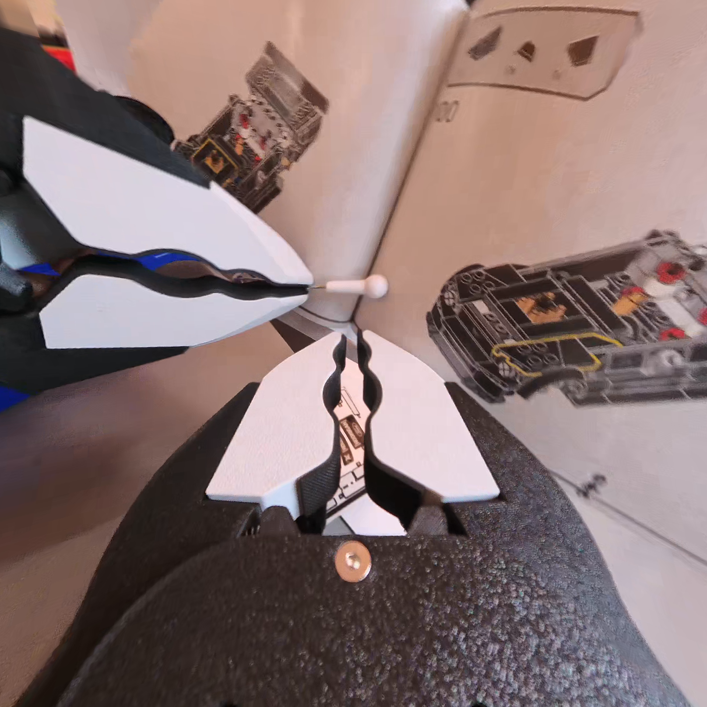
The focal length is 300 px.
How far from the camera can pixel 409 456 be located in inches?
2.83

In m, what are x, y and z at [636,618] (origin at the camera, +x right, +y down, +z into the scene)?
(0.218, 0.204, 0.228)

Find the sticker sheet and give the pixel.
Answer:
(346,451)

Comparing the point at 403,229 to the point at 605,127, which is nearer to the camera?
the point at 605,127

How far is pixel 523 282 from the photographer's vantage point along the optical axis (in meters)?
0.107

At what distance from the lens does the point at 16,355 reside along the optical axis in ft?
0.302

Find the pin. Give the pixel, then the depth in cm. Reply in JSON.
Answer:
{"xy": [357, 286], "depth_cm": 13.8}

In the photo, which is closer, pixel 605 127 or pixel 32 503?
pixel 605 127

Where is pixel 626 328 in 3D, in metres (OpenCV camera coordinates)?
(0.086, -0.008, 0.094)

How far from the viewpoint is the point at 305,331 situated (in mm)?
166

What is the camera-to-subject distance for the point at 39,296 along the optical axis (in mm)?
95

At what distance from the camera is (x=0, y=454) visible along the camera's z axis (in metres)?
0.238

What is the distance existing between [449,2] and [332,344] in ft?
0.396

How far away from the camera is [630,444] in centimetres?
9.5

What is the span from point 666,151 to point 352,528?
26.6 centimetres

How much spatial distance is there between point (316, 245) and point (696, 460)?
0.503 ft

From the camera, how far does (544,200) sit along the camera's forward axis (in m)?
0.099
